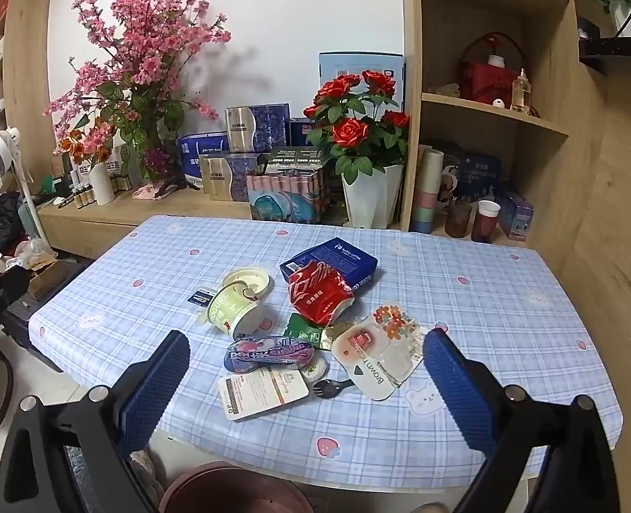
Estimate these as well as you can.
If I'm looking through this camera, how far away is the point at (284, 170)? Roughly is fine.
861 millimetres.

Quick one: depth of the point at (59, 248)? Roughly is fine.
1210 millimetres.

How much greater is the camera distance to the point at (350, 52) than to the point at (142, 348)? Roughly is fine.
339 millimetres.

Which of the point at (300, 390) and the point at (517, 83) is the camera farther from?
The point at (517, 83).

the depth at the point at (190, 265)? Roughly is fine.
616 millimetres.

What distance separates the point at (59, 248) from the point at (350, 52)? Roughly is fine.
1782 millimetres.

